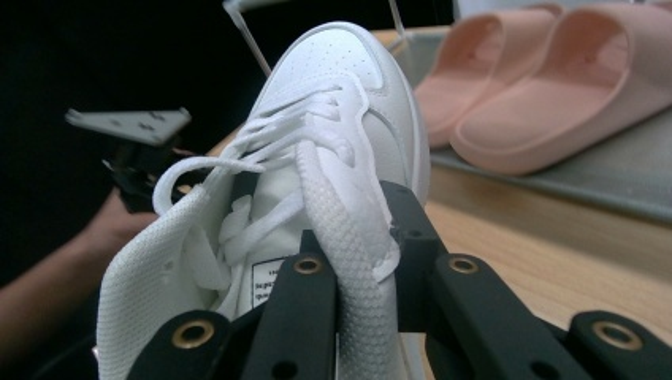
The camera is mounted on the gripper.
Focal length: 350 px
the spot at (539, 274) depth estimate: 23.4 cm.
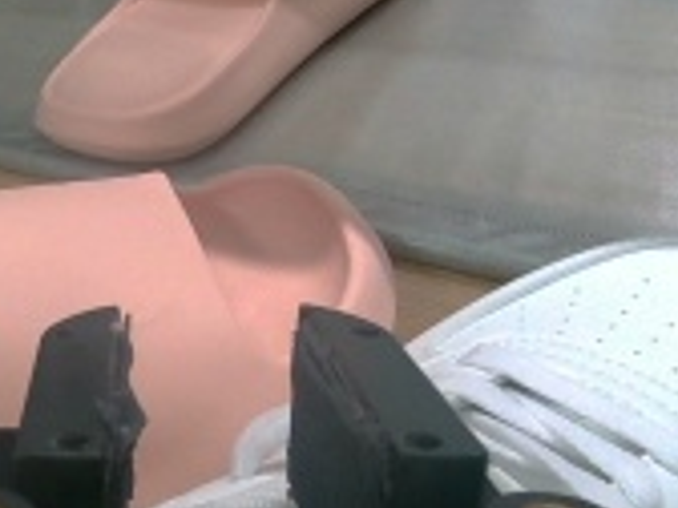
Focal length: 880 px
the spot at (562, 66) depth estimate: 39.7 cm.
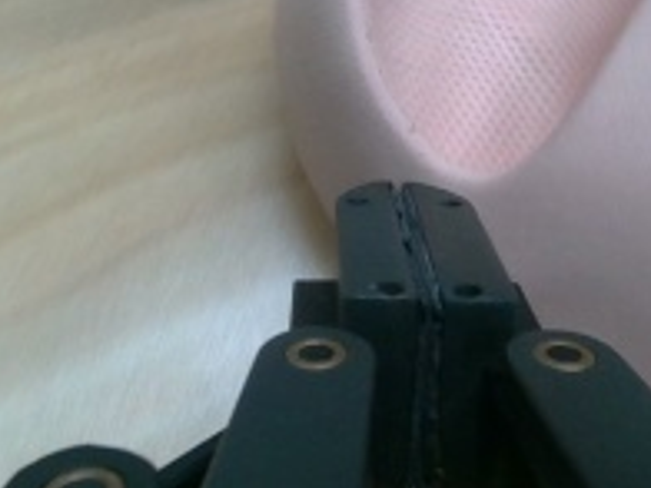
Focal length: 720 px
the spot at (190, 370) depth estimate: 12.4 cm.
